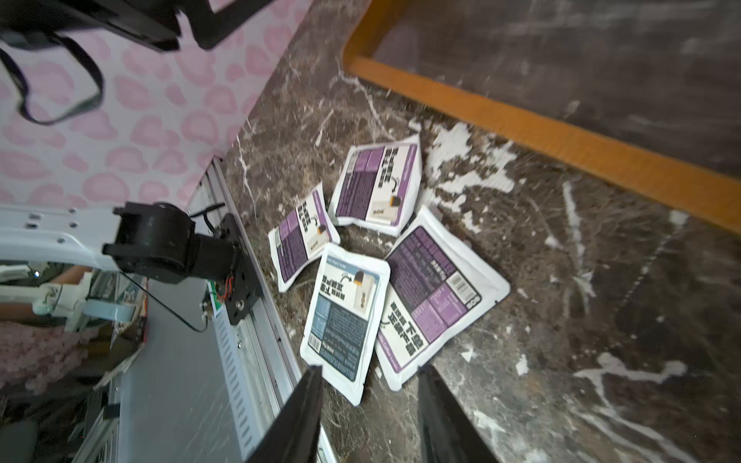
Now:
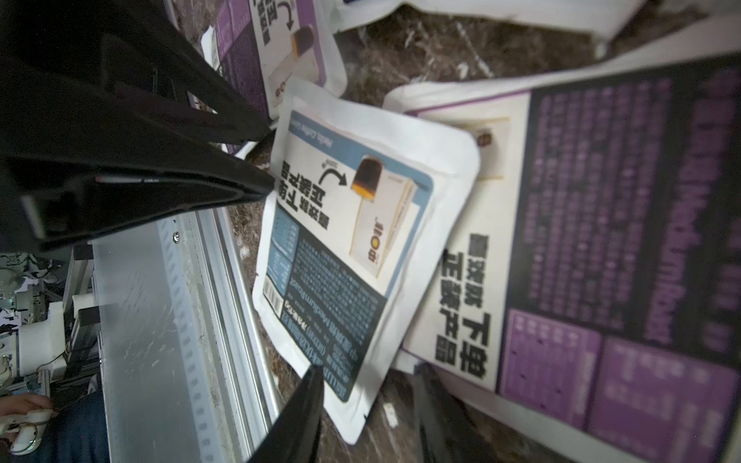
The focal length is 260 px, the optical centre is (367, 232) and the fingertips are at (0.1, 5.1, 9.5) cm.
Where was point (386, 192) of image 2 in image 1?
[365, 281]
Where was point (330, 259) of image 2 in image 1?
[345, 312]
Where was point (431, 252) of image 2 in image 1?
[380, 295]
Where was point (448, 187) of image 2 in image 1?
[383, 278]
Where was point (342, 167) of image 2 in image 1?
[349, 274]
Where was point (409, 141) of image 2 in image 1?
[370, 264]
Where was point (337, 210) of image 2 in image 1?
[348, 291]
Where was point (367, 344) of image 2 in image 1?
[362, 345]
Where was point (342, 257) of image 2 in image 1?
[350, 310]
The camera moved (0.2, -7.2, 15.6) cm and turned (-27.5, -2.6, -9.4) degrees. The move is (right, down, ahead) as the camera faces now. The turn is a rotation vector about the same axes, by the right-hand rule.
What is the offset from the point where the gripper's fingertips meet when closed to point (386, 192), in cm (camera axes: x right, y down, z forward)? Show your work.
Same point in image 1: (365, 281)
Lens distortion: small, but non-square pixels can throw off triangulation
Estimated depth ≈ 9.5 cm
Right of the camera = (x - centre x) × depth / focal length = (386 - 367) × 9.5 / 260 = 0.7 cm
Down from the camera = (y - centre y) × depth / focal length = (192 - 232) × 9.5 / 260 = -1.5 cm
Offset = (right, down, depth) - fingertips = (0.7, -1.5, 9.5) - (0.1, 5.1, 9.5) = (0.6, -6.6, 0.0) cm
Between the fingers? no
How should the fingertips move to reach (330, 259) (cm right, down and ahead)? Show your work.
Same point in image 1: (345, 312)
Lens distortion: small, but non-square pixels can throw off triangulation
Estimated depth ≈ 11.5 cm
Right of the camera = (x - centre x) × depth / focal length = (330 - 367) × 11.5 / 260 = -1.6 cm
Down from the camera = (y - centre y) × depth / focal length = (259 - 232) × 11.5 / 260 = 1.2 cm
Offset = (right, down, depth) - fingertips = (-1.6, 1.2, 11.5) - (0.1, 5.1, 9.5) = (-1.7, -3.9, 2.0) cm
Between the fingers? no
